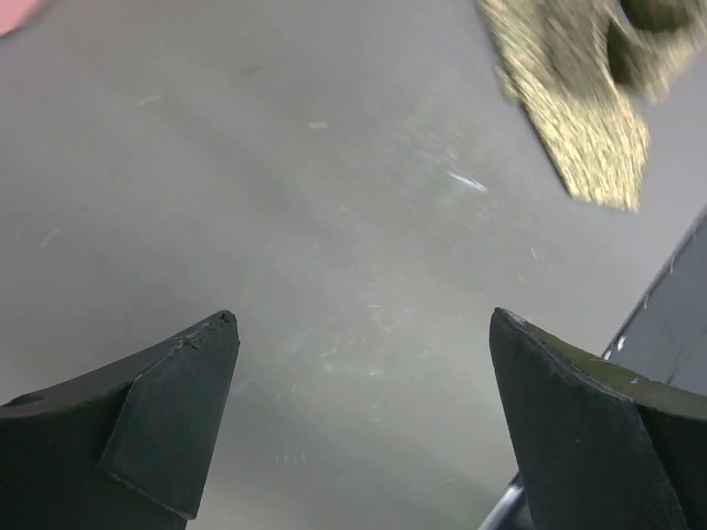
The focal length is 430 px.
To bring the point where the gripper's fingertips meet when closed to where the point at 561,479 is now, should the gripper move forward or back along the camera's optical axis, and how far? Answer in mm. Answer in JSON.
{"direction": "back", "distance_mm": 54}

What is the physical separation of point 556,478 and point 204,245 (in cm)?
24.2

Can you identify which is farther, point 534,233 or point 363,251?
point 534,233

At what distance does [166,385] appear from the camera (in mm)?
97

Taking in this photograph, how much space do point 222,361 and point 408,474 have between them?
0.239m

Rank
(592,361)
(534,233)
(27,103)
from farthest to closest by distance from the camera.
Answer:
(534,233) → (27,103) → (592,361)

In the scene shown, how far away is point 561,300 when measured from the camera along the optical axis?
332 millimetres

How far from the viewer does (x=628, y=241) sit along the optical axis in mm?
338

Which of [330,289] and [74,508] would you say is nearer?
[74,508]

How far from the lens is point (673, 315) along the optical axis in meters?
0.348

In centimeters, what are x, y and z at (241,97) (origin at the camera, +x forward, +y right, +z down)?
(27.7, -7.6, -10.9)

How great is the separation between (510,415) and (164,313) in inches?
9.08

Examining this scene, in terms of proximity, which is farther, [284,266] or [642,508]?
[284,266]

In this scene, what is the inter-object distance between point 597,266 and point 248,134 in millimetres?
278

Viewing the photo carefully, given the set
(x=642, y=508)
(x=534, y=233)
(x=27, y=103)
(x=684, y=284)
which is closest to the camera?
(x=642, y=508)

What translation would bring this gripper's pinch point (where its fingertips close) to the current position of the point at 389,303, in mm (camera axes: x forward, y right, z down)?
(158, 20, 7)

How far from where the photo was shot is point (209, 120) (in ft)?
0.903

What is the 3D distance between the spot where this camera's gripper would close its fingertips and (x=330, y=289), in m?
0.151

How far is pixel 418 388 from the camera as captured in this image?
0.316 m

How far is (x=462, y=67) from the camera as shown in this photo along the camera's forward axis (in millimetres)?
302

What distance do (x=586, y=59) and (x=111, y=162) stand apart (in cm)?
34.0

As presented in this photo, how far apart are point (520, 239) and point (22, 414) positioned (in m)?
0.313

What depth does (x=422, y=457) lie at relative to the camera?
0.322 metres

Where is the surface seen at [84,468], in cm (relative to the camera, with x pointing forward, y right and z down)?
(6.9, -4.5, 3.3)

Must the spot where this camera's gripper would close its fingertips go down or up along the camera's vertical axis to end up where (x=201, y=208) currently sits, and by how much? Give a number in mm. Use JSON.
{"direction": "up", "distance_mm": 56}

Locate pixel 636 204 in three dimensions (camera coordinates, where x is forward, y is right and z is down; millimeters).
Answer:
(337, 219, -48)

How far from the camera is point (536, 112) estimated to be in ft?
1.027
